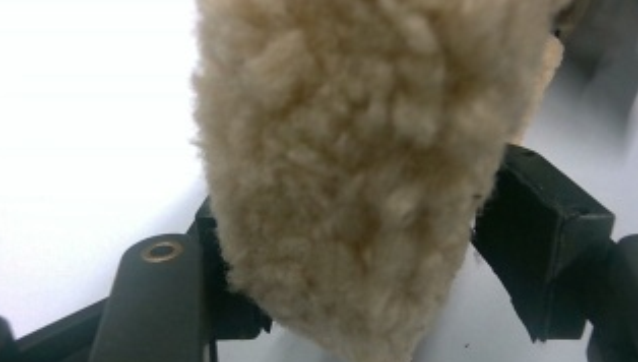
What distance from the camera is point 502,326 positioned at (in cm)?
11.6

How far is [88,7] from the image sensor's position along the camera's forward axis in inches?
8.13

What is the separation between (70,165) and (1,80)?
0.188ft

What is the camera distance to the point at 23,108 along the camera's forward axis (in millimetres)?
172

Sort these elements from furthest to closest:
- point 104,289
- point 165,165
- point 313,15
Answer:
1. point 165,165
2. point 104,289
3. point 313,15

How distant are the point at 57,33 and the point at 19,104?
41 mm

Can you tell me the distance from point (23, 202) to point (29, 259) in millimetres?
22

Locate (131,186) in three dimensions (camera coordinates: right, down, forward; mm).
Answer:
(-61, 2, 150)

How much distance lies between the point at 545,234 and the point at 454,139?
0.030 metres

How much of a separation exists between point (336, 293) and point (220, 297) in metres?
0.024

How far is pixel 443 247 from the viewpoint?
0.194 ft

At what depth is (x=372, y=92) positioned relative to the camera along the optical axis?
54mm

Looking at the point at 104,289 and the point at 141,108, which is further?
the point at 141,108

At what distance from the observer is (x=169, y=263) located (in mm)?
73

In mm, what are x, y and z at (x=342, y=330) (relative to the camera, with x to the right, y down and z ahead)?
(4, 23, 67)

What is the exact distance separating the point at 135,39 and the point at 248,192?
0.155 meters

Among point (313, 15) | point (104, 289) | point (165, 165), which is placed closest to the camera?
point (313, 15)

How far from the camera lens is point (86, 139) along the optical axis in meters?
0.162

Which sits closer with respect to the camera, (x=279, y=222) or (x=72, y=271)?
(x=279, y=222)

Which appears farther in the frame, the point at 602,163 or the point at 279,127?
the point at 602,163

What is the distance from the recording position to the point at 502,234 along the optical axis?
0.085 m

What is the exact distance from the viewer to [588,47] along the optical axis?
0.179 m

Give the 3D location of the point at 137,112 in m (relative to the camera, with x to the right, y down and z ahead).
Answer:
(-0.066, -0.025, 0.168)
